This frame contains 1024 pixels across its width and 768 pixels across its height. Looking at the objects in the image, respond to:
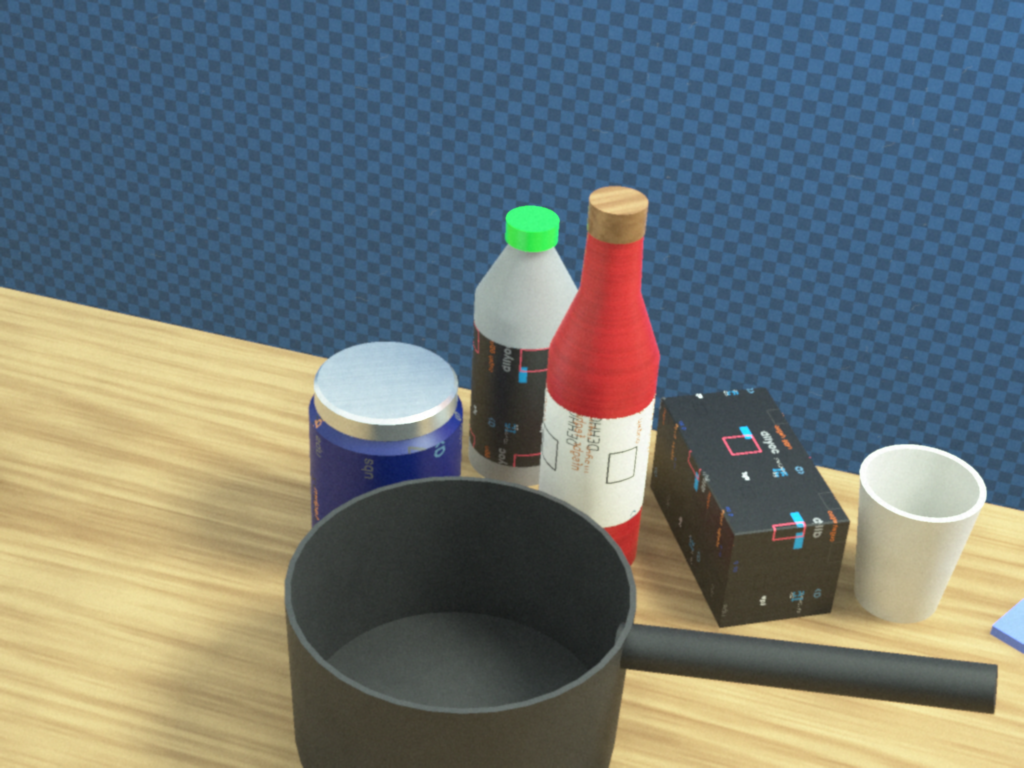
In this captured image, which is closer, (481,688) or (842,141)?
(481,688)

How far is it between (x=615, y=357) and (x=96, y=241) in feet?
2.788

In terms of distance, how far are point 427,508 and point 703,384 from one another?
62.4 centimetres

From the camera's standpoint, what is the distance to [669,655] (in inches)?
30.19

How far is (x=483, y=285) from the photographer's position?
966 mm

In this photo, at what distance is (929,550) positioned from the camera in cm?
89.1

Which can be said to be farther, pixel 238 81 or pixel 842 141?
pixel 238 81

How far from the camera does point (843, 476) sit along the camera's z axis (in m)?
1.041

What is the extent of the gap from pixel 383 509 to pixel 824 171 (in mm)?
598

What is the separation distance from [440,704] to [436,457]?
132mm

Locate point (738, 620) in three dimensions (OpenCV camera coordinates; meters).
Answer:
(0.126, 0.132, 0.919)

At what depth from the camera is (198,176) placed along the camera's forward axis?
1498 millimetres

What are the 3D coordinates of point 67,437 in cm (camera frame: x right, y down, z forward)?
(-27.9, 3.4, 103.5)

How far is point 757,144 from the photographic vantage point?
1317 mm

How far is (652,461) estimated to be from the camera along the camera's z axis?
3.425 ft

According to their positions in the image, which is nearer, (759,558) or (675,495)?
(759,558)

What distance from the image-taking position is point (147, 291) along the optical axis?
1.590 meters
